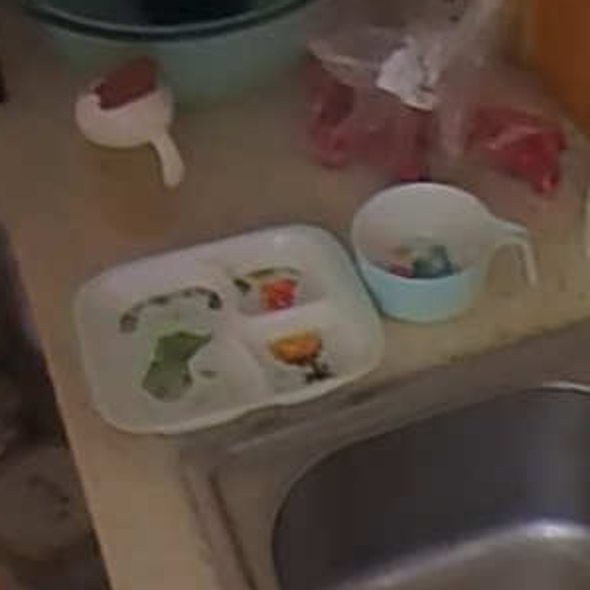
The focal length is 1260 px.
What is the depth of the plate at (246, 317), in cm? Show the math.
Edges: (82, 366), (368, 294)
Real span ≈ 23.6 cm
Span in pixels = √((368 - 82)² + (366 - 294)²) = 295 px
Distance from the camera = focal length · real span / span in pixels = 1260 · 23.6 / 295 = 100.8 cm
